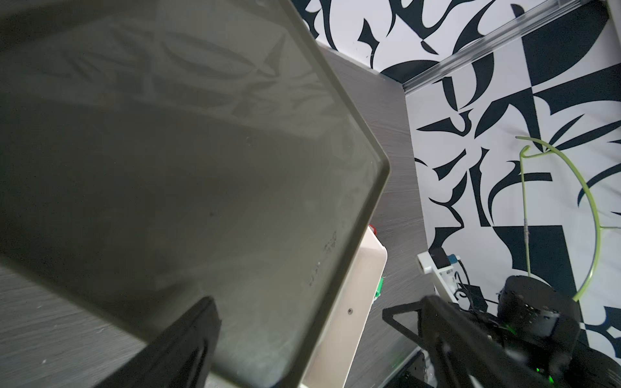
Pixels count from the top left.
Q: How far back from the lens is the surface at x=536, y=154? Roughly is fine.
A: 52 centimetres
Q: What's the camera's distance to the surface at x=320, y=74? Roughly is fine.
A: 18 centimetres
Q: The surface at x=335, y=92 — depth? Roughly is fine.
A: 19 centimetres
